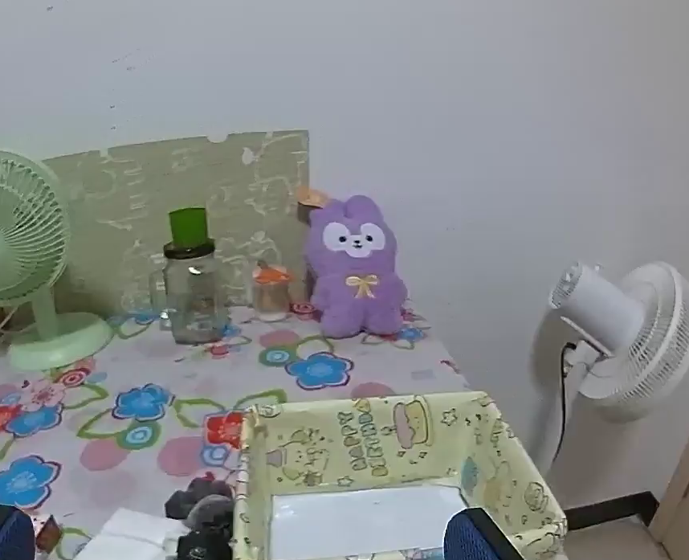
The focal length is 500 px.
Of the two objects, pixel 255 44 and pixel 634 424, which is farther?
pixel 634 424

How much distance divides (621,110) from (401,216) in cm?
51.6

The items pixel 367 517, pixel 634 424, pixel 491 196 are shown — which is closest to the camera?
pixel 367 517

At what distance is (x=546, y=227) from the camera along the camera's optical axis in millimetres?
870

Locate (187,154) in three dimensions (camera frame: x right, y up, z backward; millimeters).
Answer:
(-234, 202, -729)

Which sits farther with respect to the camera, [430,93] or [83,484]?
[430,93]

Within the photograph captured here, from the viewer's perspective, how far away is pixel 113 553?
0.286m

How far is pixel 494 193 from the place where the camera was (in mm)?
834

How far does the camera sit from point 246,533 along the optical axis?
0.239 metres

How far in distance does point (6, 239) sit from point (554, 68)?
89.7cm

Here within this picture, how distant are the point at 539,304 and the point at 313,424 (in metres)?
0.692

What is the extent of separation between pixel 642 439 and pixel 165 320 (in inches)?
48.66

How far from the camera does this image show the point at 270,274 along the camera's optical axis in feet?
2.342

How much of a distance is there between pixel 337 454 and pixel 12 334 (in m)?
0.595

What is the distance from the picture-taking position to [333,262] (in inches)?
27.84

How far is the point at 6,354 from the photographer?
0.636 metres

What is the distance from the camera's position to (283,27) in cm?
69.5

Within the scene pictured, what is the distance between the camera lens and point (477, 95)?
0.776m

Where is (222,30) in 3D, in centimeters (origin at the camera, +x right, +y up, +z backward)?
(-16.3, 39.0, -67.9)

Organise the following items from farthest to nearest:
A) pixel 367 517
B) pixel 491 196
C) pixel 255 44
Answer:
pixel 491 196 → pixel 255 44 → pixel 367 517

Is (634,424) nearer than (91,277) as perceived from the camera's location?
No

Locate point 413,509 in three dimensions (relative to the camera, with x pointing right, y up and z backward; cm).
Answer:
(6.3, -18.2, -37.1)

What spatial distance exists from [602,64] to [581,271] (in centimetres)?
41.6
